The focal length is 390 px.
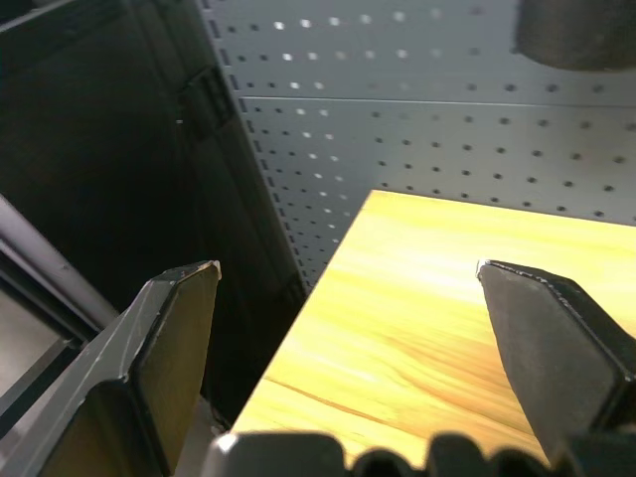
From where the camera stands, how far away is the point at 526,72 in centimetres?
24.6

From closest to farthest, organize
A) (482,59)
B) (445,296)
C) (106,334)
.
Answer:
(106,334)
(482,59)
(445,296)

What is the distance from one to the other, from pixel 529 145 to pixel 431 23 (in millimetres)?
111

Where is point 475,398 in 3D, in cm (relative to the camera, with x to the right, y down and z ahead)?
(9.5, 9.6, 23.5)

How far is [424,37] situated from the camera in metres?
0.264

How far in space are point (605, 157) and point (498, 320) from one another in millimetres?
236

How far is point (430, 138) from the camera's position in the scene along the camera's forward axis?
317mm

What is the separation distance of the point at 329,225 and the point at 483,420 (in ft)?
0.946

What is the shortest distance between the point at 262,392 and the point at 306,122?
24.2cm

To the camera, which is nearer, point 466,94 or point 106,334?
point 106,334

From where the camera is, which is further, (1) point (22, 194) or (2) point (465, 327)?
(1) point (22, 194)

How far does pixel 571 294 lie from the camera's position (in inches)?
2.95

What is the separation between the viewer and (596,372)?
2.53 inches

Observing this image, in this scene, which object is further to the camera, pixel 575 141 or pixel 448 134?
pixel 448 134

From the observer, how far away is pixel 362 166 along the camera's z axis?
14.74 inches

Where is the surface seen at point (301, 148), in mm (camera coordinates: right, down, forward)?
(-16, -94, 399)

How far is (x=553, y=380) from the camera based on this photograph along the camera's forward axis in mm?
74

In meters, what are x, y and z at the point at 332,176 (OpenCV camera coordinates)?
(0.015, -0.066, 0.406)

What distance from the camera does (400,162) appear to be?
0.348 m

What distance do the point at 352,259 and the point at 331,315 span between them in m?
0.058

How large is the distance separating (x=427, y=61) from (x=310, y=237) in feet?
0.924

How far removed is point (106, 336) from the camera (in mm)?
67

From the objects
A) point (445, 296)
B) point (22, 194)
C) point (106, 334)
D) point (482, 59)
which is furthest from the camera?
point (22, 194)
